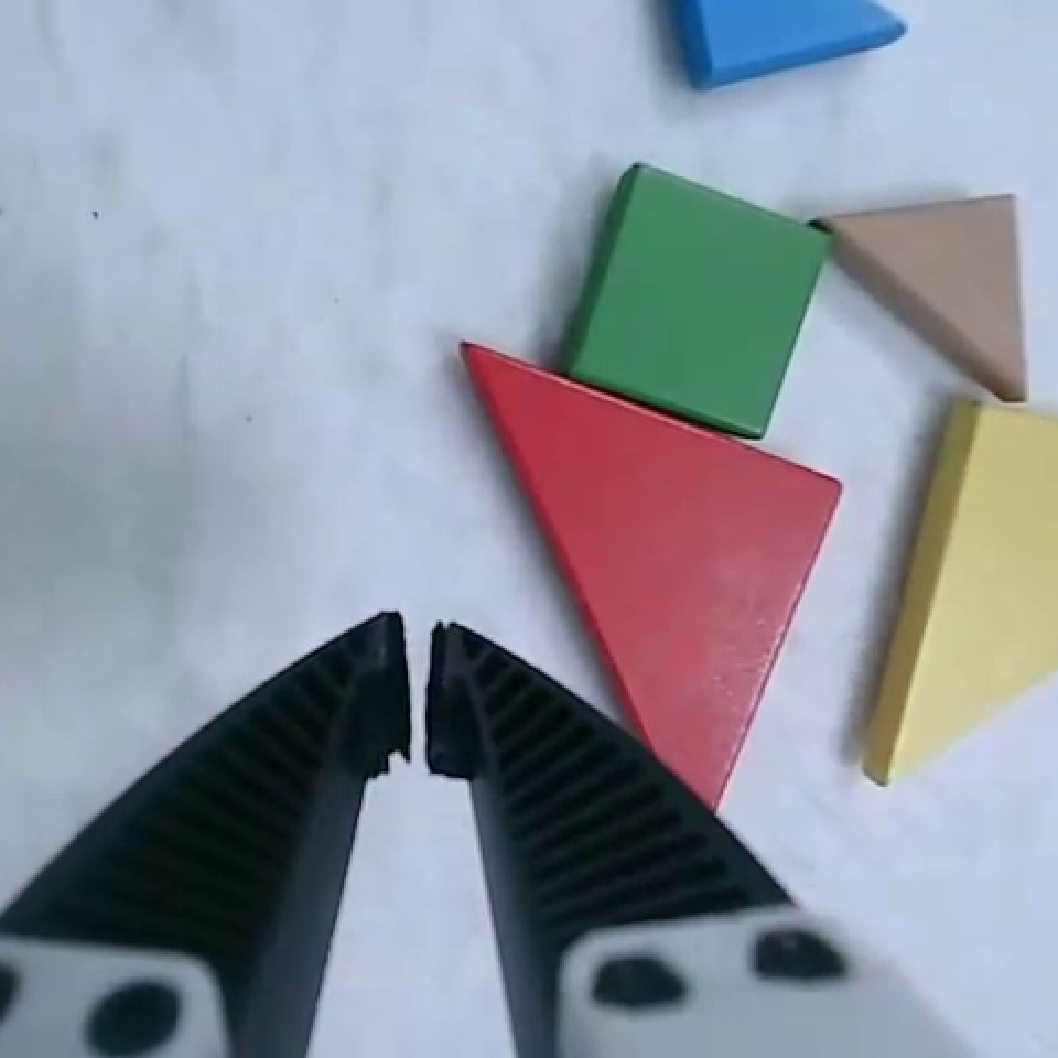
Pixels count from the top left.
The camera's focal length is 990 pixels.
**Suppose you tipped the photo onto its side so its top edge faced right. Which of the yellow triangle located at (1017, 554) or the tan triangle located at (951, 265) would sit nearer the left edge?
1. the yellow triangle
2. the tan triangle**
1.

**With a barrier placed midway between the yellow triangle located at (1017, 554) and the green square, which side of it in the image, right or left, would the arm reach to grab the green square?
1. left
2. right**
1.

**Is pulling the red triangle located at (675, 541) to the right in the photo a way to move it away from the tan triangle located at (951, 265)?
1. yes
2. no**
2.

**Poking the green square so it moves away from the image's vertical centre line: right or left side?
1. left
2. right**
1.

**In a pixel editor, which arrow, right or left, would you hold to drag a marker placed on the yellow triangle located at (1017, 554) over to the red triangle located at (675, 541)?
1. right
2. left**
2.

